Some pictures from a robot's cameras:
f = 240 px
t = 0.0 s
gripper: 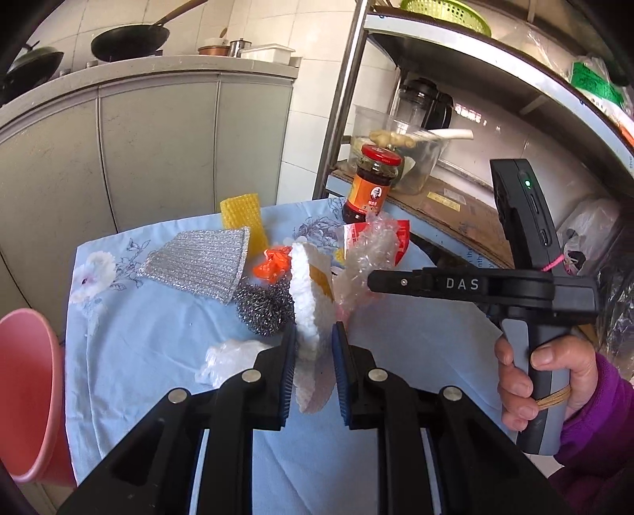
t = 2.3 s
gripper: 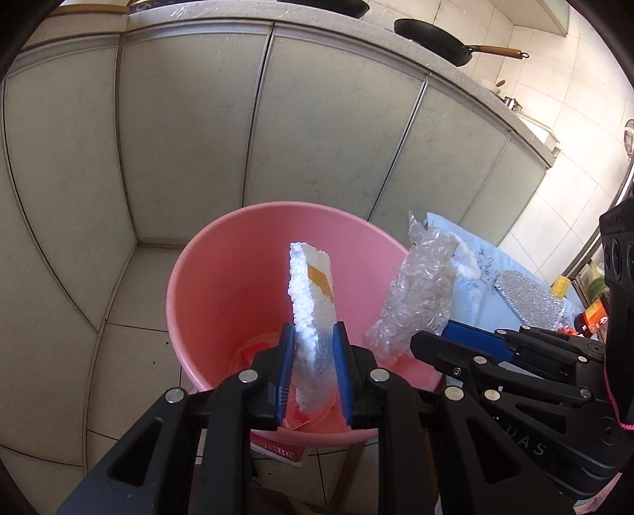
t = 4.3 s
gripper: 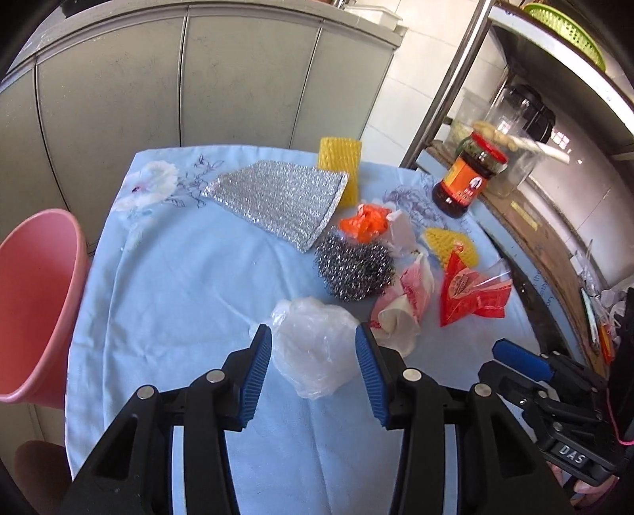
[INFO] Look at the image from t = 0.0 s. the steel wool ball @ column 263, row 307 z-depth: 20 cm
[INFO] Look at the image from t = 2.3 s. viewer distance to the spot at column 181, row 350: 12 cm
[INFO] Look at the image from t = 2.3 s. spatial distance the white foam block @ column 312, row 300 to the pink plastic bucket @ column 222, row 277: 14 cm
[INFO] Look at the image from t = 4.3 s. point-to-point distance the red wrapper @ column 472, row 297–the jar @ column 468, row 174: 18 cm
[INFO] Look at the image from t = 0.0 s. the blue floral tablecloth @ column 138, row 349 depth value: 18 cm
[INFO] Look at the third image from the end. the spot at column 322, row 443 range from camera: 16 cm
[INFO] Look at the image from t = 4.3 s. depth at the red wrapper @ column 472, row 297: 21 cm
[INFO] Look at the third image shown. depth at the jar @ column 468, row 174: 28 cm
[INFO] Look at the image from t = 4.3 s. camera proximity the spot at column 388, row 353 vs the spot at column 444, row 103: the spot at column 388, row 353
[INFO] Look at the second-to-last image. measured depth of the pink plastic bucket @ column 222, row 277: 23 cm
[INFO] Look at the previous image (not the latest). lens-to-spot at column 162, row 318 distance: 58 cm
